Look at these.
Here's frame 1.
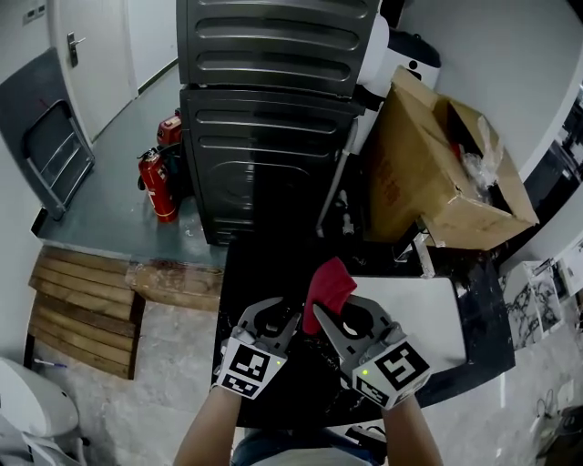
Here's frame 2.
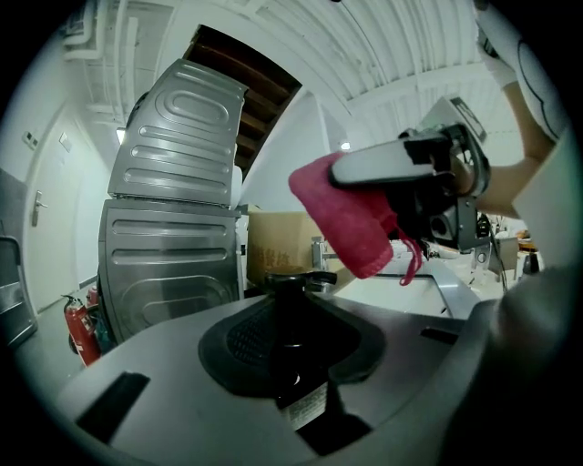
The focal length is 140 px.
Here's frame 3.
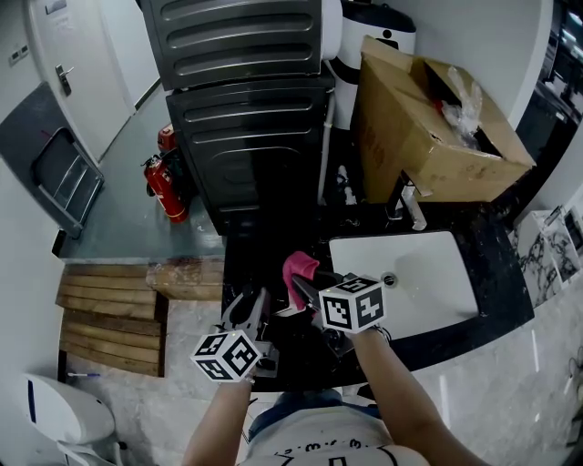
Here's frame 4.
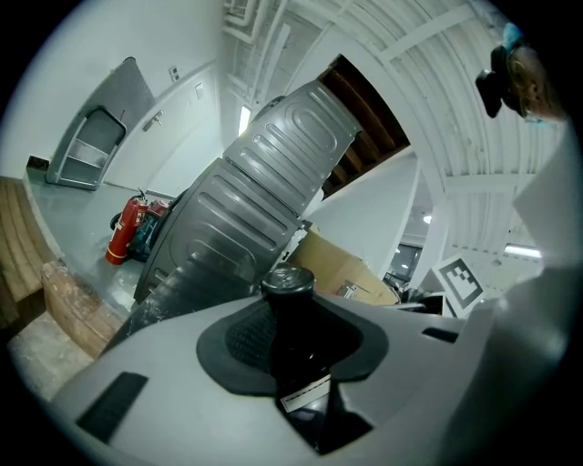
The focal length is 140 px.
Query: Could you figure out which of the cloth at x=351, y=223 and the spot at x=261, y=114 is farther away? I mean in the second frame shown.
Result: The spot at x=261, y=114.
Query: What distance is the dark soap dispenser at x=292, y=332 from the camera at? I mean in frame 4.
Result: 9.4 cm.
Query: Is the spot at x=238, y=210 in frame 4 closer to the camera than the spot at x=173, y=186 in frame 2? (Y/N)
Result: N.
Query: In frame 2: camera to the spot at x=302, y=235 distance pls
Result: 55.6 cm.
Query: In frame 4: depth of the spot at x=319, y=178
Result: 70.2 cm.
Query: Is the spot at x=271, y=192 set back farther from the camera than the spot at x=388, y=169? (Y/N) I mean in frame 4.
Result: N.
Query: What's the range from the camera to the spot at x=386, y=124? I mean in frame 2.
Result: 178.5 cm.
